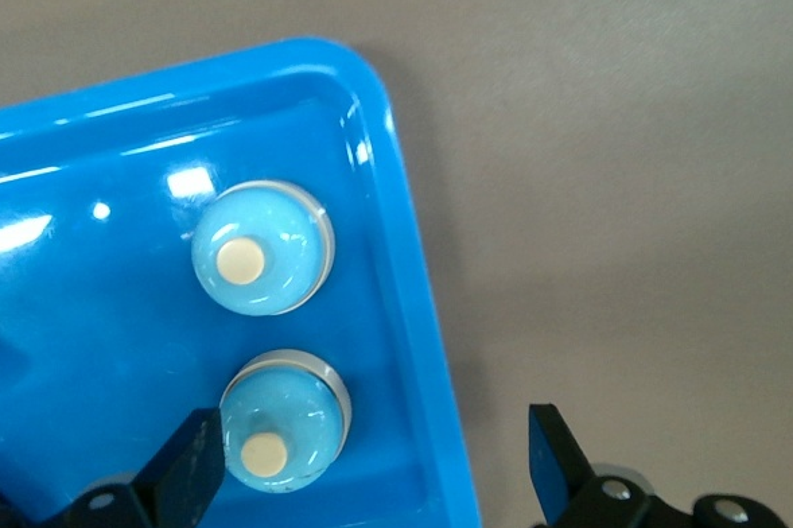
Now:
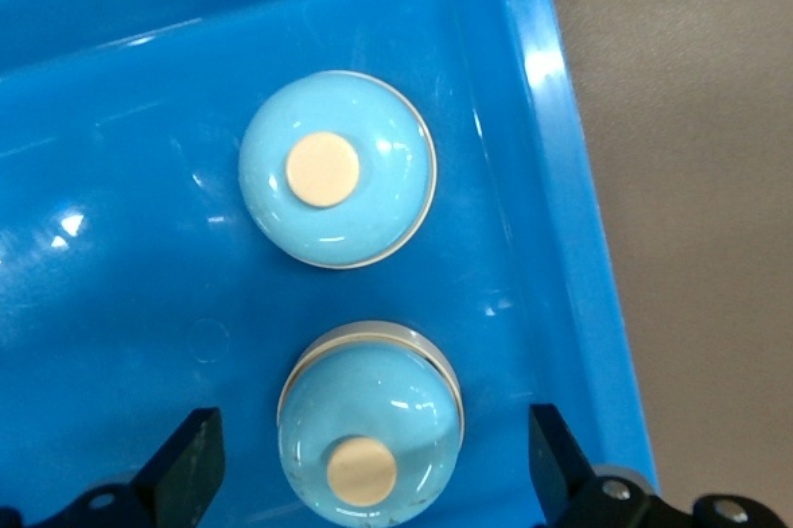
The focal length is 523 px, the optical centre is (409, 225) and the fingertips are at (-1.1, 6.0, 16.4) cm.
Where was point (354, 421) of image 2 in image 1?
[264, 421]
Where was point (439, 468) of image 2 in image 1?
[322, 453]
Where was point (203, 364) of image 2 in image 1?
[171, 374]
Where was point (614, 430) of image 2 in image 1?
[437, 443]
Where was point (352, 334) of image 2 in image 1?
[271, 360]
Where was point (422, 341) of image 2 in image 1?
[322, 365]
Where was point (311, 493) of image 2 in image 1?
[234, 467]
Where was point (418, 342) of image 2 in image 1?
[315, 366]
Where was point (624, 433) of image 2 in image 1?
[445, 441]
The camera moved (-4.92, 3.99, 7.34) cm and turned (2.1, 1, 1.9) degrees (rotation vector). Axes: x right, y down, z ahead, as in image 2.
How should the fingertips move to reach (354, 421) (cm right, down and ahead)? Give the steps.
Same point in image 1: (264, 421)
Lens distortion: small
With the camera's turn undone = (264, 421) rotated by (-2.1, -1, -1.9) degrees = (259, 449)
Parallax in x = 259 − 354 = -95 px
Pixels from centre = 259 − 409 = -150 px
Depth = (focal length × move right − pixels from centre × move ahead) ÷ parallax = (523 × (-4.92) − (-150) × 7.34) ÷ (-95) = (-2573.16 − (-1101)) ÷ (-95) = -1472.16 ÷ (-95) = 15.5 cm
Right of the camera = (x − centre x) × depth ÷ focal length = (354 − 409) × 15.5 ÷ 523 = -1.6 cm
Down from the camera = (y − centre y) × depth ÷ focal length = (421 − 225) × 15.5 ÷ 523 = 5.8 cm
Offset = (right, down, depth) − fingertips = (-1.6, 5.8, 15.5) − (-1.1, 6.0, 16.4) = (-0.5, -0.2, -0.9) cm
Would closing now pinch that exact spot? yes
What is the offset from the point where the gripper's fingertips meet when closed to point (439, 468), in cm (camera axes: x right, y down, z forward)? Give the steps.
Same point in image 1: (322, 453)
Lens distortion: small
With the camera's turn undone = (322, 453) rotated by (-2.1, -1, -1.9) degrees = (319, 480)
Parallax in x = 319 − 439 = -120 px
Pixels from centre = 319 − 409 = -90 px
Depth = (focal length × move right − pixels from centre × move ahead) ÷ parallax = (523 × (-4.92) − (-90) × 7.34) ÷ (-120) = (-2573.16 − (-660.6)) ÷ (-120) = -1912.56 ÷ (-120) = 15.9 cm
Right of the camera = (x − centre x) × depth ÷ focal length = (439 − 409) × 15.9 ÷ 523 = 0.9 cm
Down from the camera = (y − centre y) × depth ÷ focal length = (468 − 225) × 15.9 ÷ 523 = 7.4 cm
Offset = (right, down, depth) − fingertips = (0.9, 7.4, 15.9) − (-1.1, 6.0, 16.4) = (2.0, 1.4, -0.5) cm
Would closing now pinch that exact spot? maybe
